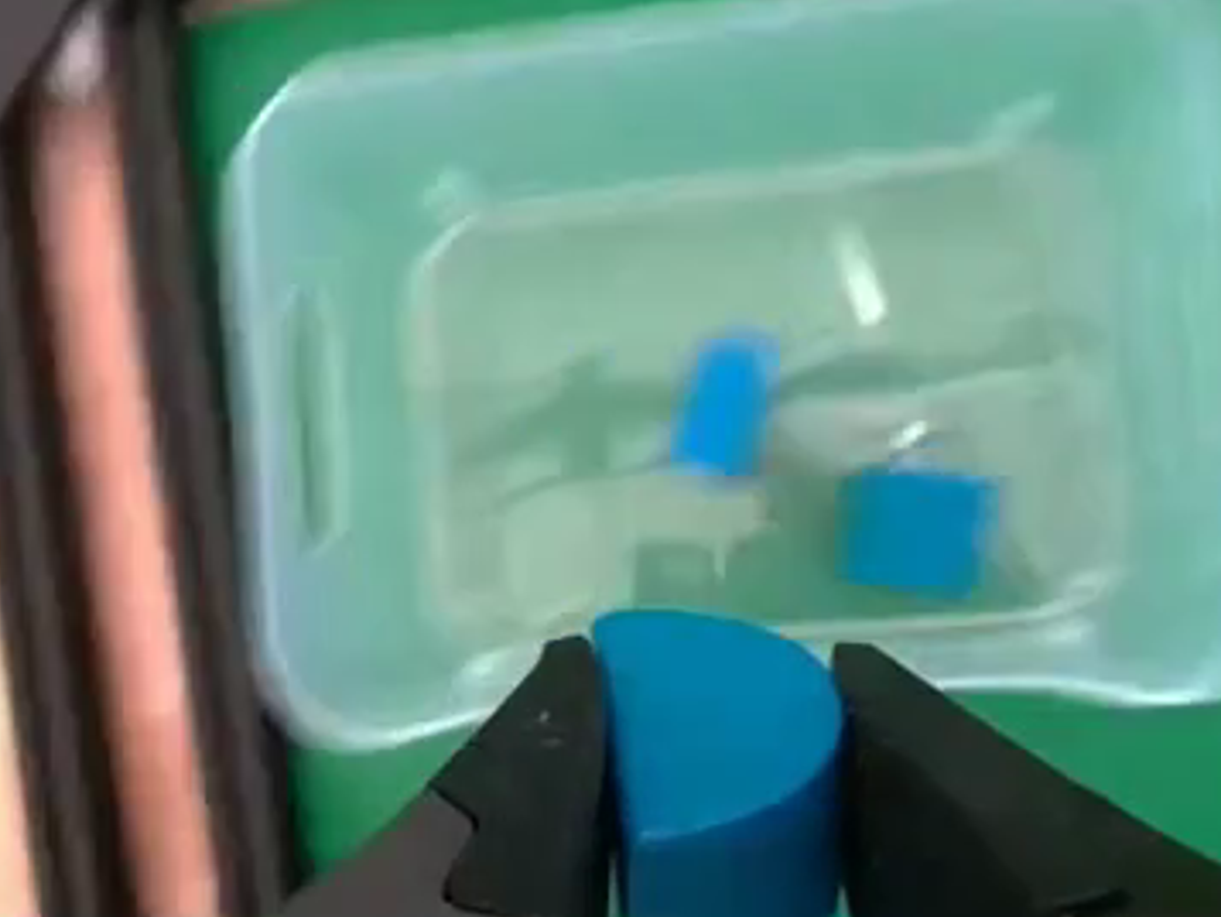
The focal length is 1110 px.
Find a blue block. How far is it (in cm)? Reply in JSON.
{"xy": [914, 508], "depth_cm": 28.1}
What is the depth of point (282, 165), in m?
0.264
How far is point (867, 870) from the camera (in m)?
0.087
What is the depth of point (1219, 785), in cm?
28.3
